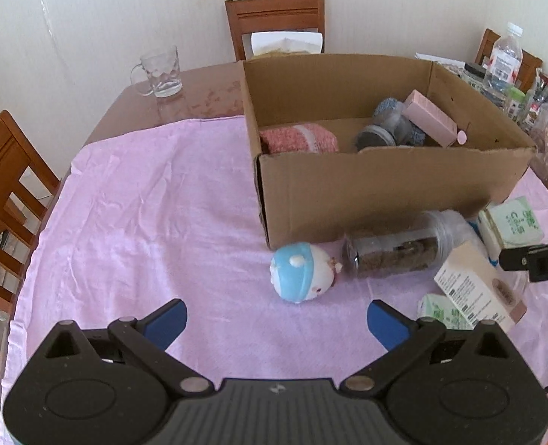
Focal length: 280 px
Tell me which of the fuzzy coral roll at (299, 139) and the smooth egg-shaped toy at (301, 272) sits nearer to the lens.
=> The smooth egg-shaped toy.
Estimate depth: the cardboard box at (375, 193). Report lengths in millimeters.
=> Approximately 202 millimeters.
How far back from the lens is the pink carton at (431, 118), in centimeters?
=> Approximately 29.8 centimeters.
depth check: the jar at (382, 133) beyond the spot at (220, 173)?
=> No.
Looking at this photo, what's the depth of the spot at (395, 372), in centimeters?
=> Approximately 6.0 centimeters.
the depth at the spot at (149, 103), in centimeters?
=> Approximately 49.4 centimeters.
